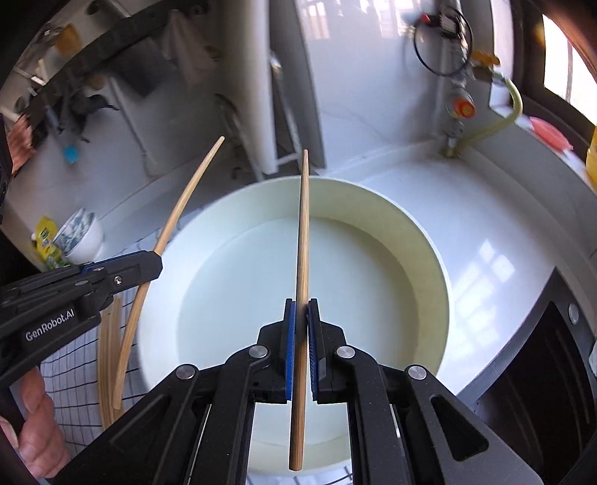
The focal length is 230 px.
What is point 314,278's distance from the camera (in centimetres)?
24.0

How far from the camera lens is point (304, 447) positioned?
0.462 ft

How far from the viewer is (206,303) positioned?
24.5 cm

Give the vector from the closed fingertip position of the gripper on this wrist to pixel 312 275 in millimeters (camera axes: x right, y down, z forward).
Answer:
(13, -14, 114)

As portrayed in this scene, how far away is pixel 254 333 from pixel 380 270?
14.5 centimetres

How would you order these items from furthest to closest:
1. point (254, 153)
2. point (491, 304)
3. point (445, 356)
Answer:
point (254, 153) → point (491, 304) → point (445, 356)

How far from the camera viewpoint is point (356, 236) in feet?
0.861

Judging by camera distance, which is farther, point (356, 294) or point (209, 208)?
point (209, 208)

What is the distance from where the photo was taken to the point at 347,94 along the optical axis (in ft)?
0.814

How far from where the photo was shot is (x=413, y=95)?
0.909 feet

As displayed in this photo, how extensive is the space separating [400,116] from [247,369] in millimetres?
398

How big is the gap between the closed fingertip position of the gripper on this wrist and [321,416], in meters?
0.105

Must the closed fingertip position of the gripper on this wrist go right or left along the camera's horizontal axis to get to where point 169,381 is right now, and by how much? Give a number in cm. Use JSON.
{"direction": "left", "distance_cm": 4.4}

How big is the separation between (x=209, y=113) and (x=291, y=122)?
0.248 metres

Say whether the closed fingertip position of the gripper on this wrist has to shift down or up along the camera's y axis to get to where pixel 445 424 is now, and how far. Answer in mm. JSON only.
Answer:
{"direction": "down", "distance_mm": 18}

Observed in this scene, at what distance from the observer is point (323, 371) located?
73 mm

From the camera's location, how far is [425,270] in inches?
7.28

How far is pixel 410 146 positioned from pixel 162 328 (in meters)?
0.463

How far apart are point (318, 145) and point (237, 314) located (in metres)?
0.248

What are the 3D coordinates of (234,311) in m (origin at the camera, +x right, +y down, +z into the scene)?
(-0.069, 0.061, 0.233)

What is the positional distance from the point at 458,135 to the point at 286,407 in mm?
473

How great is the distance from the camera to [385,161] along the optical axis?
13.64 inches

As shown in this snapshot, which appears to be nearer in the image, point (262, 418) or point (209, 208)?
point (262, 418)

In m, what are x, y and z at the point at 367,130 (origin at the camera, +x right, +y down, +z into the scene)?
(0.104, -0.189, 0.302)

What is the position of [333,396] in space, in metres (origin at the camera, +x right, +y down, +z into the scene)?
(0.011, 0.048, 0.067)

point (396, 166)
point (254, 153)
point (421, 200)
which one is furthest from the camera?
point (396, 166)

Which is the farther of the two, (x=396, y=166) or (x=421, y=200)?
(x=396, y=166)
